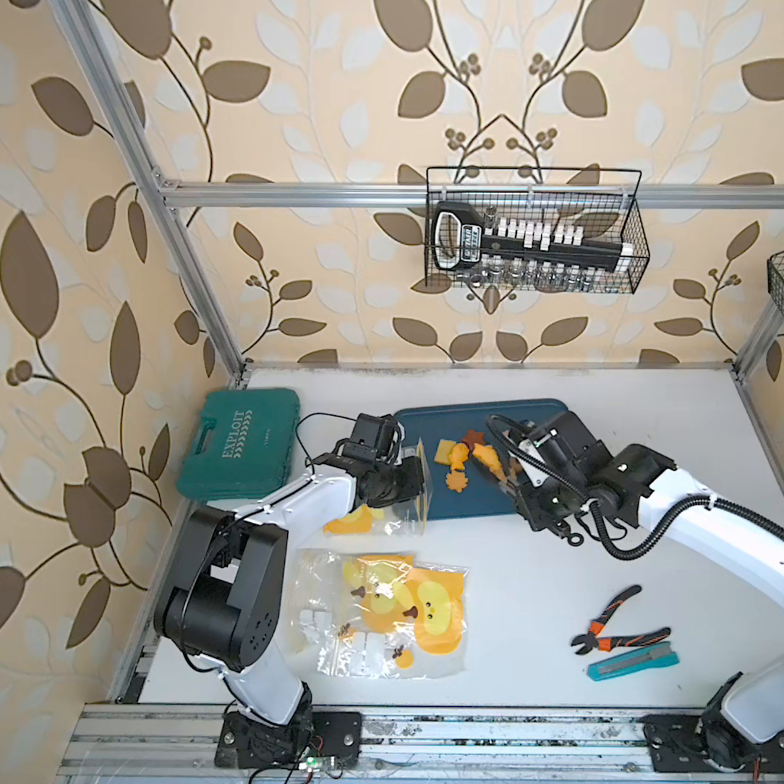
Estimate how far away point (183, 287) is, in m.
1.07
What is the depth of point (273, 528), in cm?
51.2
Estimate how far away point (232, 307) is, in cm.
115.3
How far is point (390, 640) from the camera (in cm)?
82.9
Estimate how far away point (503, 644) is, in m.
0.84
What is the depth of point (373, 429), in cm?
75.5
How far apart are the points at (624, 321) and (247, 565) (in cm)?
95.1
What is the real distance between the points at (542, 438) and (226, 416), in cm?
71.8
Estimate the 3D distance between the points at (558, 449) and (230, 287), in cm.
82.7
